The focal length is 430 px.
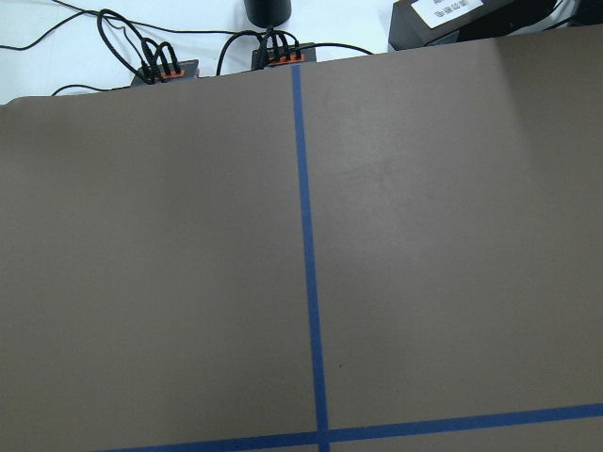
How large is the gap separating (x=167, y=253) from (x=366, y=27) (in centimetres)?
44.9

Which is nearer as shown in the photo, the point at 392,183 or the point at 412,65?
the point at 392,183

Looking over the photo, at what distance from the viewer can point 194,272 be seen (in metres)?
0.438

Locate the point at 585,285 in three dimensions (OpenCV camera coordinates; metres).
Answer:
(0.262, 0.057, 0.400)

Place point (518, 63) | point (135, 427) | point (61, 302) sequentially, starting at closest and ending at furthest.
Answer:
point (135, 427), point (61, 302), point (518, 63)

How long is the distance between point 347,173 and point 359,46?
278 mm

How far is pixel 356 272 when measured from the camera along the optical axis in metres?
0.423

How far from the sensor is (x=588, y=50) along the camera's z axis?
0.485 metres

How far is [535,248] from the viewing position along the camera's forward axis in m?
0.416

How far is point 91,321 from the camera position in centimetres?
43.0

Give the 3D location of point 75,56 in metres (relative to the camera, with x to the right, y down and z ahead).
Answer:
(-0.358, -0.267, 0.687)

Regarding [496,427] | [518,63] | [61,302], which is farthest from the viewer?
[518,63]

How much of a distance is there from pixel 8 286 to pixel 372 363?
378 millimetres

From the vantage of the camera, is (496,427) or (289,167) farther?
(289,167)

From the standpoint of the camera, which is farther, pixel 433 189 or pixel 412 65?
pixel 412 65

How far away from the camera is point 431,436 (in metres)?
0.369

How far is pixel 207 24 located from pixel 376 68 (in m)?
0.325

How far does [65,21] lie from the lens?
2.349 feet

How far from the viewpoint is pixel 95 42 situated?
2.273 feet

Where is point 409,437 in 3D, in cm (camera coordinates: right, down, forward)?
(9.2, 18.2, 37.1)

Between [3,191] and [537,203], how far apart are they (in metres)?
0.575

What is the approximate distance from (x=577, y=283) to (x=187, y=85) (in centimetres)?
46.3

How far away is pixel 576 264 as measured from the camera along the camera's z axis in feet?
1.339
